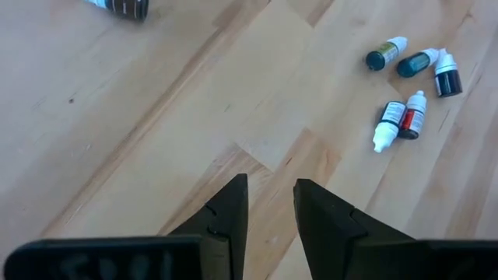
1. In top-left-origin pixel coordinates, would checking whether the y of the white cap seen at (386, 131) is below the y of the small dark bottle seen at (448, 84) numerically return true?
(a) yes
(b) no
(b)
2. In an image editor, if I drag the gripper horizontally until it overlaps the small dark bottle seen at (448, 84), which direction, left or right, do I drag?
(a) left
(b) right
(b)
